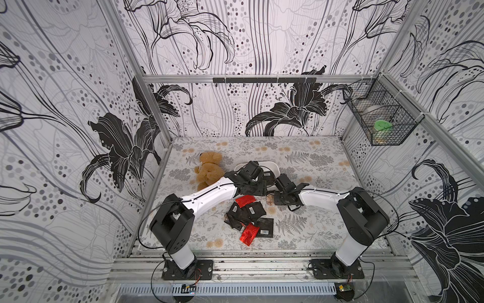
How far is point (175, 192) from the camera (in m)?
0.993
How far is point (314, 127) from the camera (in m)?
1.220
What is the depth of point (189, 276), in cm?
71.8
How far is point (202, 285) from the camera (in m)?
0.721
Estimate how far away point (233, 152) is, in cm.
116.1
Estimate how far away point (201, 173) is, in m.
0.911
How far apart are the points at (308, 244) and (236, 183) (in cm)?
48.2
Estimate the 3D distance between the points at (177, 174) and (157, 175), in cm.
15.1
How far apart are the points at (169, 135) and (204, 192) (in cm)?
85.1
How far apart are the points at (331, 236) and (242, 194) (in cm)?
50.2
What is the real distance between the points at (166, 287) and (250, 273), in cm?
33.4
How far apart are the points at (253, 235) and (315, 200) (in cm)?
35.6
